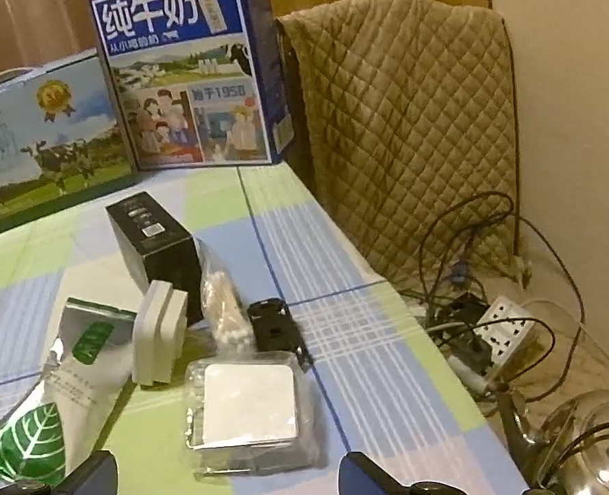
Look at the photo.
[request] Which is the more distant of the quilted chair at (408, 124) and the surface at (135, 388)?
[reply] the quilted chair at (408, 124)
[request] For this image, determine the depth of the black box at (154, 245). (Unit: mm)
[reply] 387 mm
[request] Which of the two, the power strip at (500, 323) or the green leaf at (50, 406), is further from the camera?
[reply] the power strip
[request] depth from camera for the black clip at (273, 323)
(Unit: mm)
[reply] 380 mm
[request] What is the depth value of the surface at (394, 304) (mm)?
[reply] 419 mm
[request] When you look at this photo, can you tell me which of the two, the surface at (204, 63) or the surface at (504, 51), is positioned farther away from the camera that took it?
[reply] the surface at (504, 51)
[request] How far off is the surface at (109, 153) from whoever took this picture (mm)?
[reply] 670 mm
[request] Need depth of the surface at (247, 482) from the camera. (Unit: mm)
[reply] 284 mm
